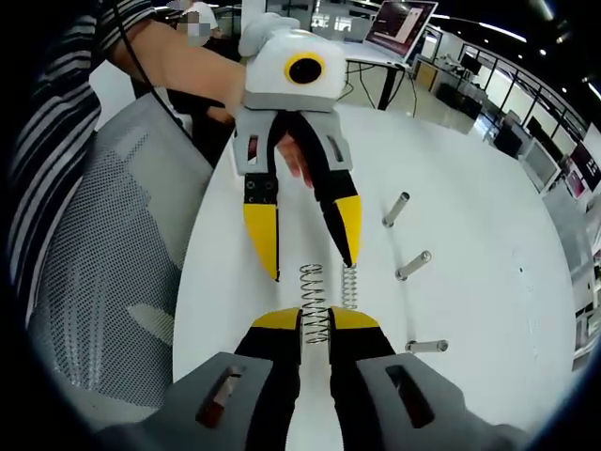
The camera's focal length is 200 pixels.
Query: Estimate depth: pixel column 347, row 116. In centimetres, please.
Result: ~42.5 cm
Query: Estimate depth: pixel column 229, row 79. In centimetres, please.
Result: ~16.3 cm
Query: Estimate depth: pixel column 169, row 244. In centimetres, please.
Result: ~21.2 cm
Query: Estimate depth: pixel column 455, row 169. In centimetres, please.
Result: ~36.0 cm
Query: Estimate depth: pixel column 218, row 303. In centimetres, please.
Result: ~18.5 cm
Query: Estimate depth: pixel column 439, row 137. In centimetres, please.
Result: ~43.9 cm
